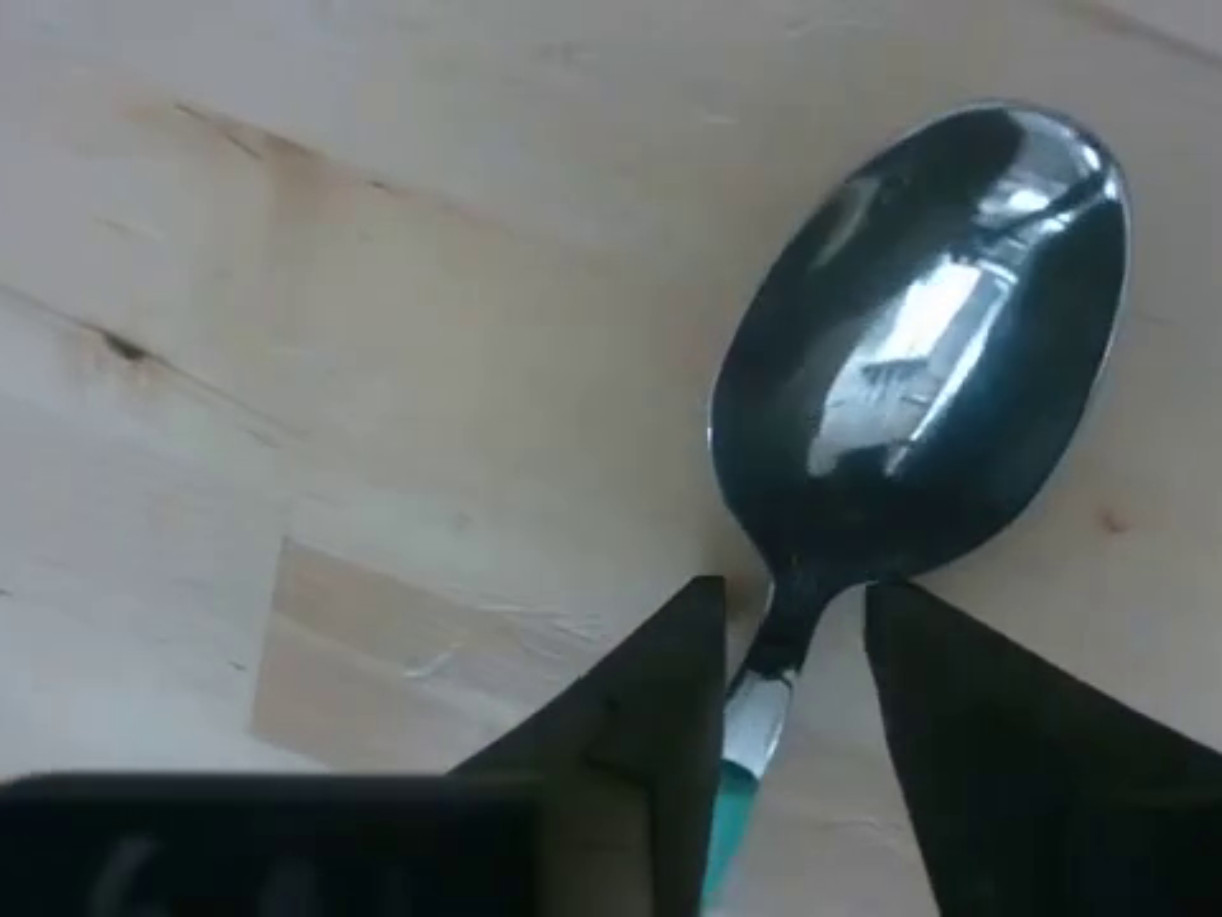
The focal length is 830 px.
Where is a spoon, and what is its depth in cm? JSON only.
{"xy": [912, 365], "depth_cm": 9.1}
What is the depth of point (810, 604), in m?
0.104
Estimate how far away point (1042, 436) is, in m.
0.094
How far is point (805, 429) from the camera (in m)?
0.095
